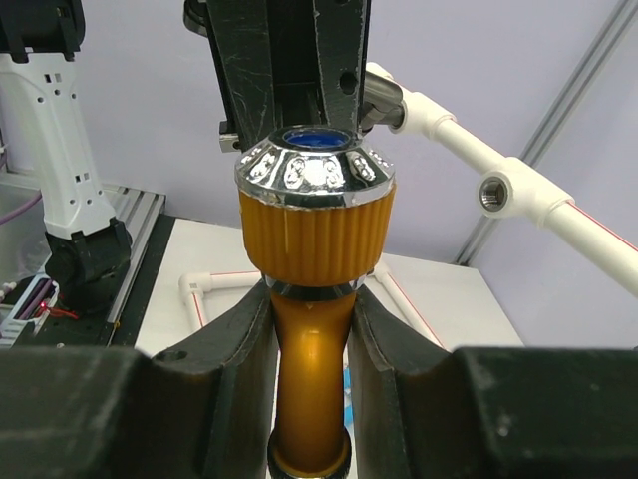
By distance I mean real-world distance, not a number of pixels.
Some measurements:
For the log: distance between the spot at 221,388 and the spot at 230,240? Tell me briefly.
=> About 0.721 m, straight-line.
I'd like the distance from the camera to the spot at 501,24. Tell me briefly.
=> Looks like 0.667 m.
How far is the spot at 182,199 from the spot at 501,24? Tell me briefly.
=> It's about 0.684 m.
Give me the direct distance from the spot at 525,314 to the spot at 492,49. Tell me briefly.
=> About 0.513 m, straight-line.
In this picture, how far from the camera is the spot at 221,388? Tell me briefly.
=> Depth: 0.063 m.
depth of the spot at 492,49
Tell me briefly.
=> The spot at 492,49 sits about 0.691 m away.
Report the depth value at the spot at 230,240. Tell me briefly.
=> It's roughly 0.765 m from the lens.
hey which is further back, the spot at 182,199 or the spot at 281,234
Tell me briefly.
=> The spot at 182,199 is farther.
